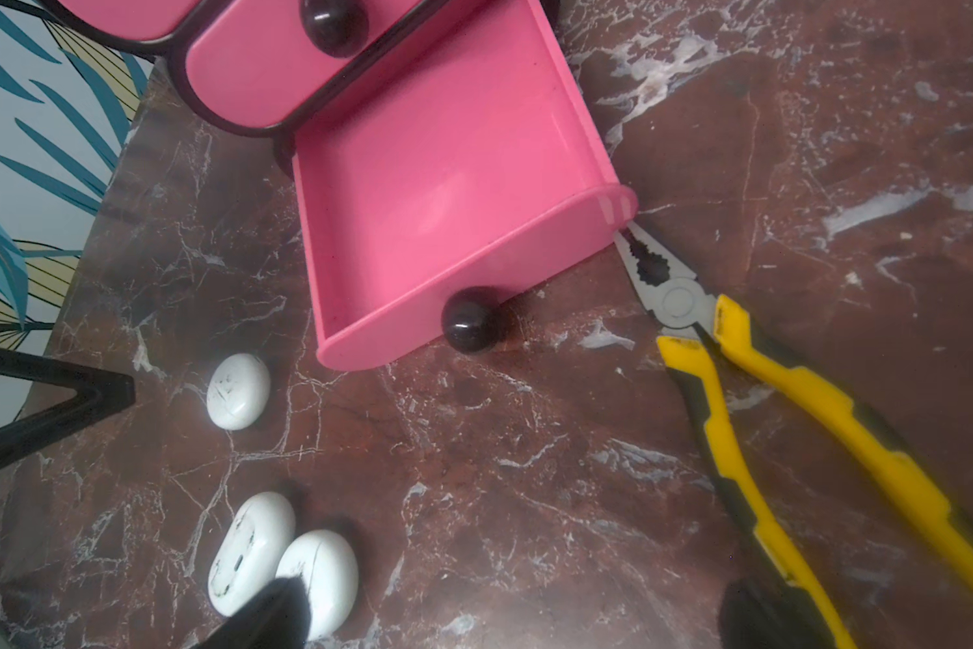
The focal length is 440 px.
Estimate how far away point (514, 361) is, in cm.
22.7
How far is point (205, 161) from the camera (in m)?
0.437
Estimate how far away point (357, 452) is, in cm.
26.0
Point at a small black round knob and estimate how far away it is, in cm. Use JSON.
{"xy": [332, 8], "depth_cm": 20.0}
